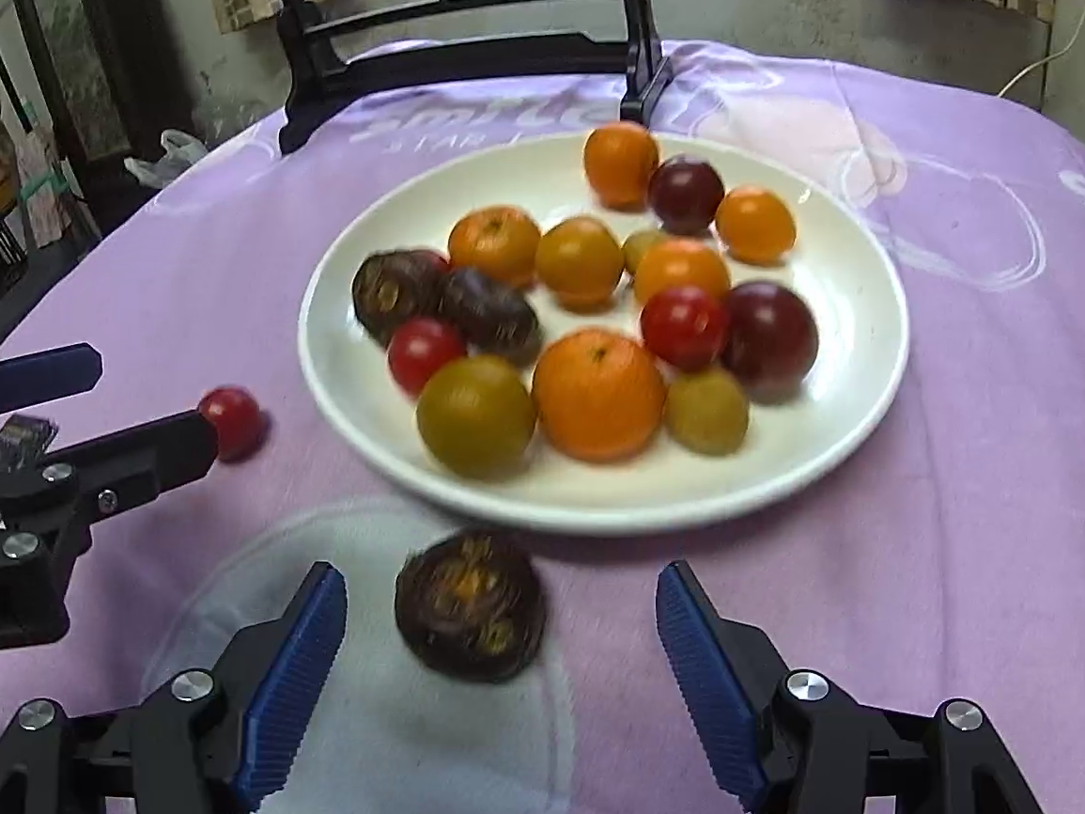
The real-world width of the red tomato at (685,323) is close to 29 millimeters.
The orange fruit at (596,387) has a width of 41 millimeters.
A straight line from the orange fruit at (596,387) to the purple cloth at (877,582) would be 111 millimeters long.
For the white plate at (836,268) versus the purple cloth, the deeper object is the white plate.
